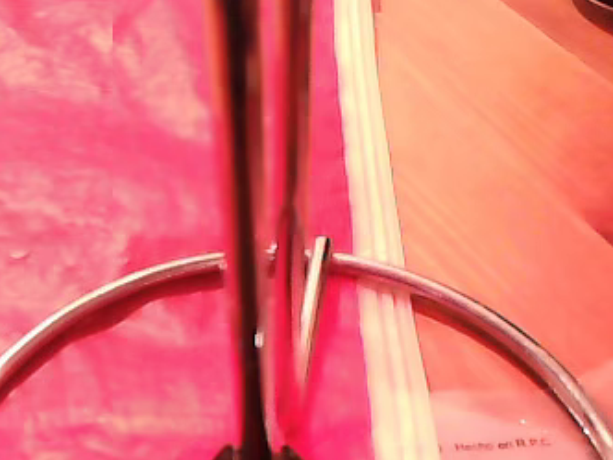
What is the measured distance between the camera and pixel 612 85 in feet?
0.870

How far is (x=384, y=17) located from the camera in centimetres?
29.4

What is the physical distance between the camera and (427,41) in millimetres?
283

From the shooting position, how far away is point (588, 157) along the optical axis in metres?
0.239

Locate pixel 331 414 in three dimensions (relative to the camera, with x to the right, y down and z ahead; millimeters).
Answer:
(5, 38, 171)

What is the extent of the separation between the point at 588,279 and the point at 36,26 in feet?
0.646

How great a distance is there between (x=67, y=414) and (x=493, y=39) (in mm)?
188

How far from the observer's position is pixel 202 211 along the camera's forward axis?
218 millimetres

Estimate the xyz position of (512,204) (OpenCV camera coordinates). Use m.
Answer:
(0.053, -0.006, 0.224)

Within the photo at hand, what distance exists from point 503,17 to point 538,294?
0.129 meters

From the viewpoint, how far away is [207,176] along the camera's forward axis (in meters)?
0.229

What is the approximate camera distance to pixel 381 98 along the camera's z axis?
0.259 m

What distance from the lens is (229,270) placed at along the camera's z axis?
197mm

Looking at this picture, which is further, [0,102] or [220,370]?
[0,102]

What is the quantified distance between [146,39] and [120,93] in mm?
32

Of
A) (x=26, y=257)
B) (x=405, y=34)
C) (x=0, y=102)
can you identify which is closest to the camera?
(x=26, y=257)

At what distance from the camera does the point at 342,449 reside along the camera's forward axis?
0.165 m

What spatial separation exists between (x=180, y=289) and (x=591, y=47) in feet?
0.537

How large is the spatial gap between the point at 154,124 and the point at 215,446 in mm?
113

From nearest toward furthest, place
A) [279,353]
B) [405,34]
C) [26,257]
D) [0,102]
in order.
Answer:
[279,353] < [26,257] < [0,102] < [405,34]

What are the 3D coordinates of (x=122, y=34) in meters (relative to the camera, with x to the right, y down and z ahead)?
(-0.062, -0.065, 0.283)

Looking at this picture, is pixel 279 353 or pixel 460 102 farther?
pixel 460 102

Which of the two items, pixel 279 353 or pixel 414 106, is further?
pixel 414 106
